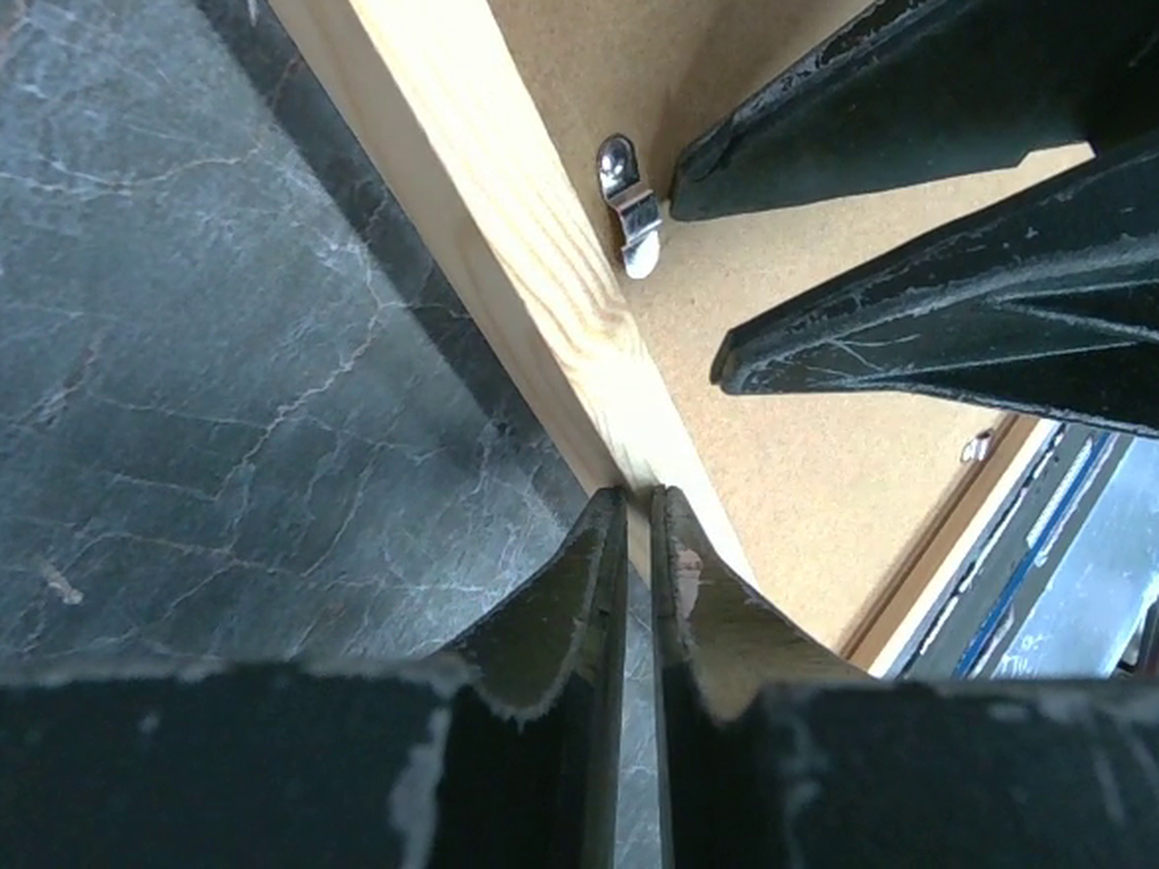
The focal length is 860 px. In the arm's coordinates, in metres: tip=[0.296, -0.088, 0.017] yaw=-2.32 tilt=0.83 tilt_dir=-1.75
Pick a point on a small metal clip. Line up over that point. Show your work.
Small metal clip: pixel (628, 196)
Spot straight below the gripper: (576, 469)
Error right in the picture ≈ 0.004 m
Error up in the picture ≈ 0.052 m
Picture right, in the arm's axes = (cos(yaw), sin(yaw)) = (cos(-2.32), sin(-2.32)) = (-0.681, -0.732)
Picture up, in the arm's axes = (-sin(yaw), cos(yaw)) = (0.732, -0.681)
Move = error right × picture right + error up × picture up = 0.004 × (-0.681, -0.732) + 0.052 × (0.732, -0.681) = (0.035, -0.038) m
Target = tip + move = (0.296, -0.088) + (0.035, -0.038) = (0.331, -0.126) m
Distance to move = √(0.035² + (-0.038)²) = 0.052 m
Lined up before moving (within 0.02 m)? 0.052 ≥ 0.02, so no
